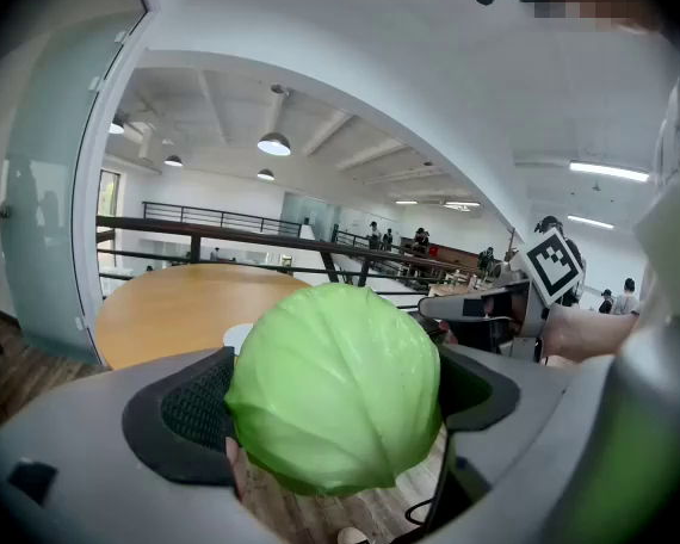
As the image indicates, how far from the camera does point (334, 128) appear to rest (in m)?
3.839

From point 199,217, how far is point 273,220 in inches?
114.71

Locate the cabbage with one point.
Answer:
[337,388]

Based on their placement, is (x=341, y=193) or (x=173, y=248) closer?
(x=173, y=248)

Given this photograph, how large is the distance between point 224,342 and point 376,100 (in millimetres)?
1834

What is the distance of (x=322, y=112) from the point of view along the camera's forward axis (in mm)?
3439

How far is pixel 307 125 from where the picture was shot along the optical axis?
4112 millimetres

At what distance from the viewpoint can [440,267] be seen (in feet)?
6.833

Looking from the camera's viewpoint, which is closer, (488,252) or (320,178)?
(488,252)

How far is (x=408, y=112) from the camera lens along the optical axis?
4.103ft

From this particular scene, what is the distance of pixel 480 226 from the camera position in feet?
18.089

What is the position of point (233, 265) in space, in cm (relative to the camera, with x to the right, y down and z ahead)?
(-70.1, -3.5, 107.2)

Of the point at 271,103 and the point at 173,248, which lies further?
the point at 173,248

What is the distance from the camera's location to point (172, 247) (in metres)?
5.026

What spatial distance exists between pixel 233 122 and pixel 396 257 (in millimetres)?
5674

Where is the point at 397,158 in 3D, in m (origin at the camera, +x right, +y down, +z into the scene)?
(1.838, -3.523, 4.840)

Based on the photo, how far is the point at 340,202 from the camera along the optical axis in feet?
25.323

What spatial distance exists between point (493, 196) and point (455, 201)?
3.825 metres
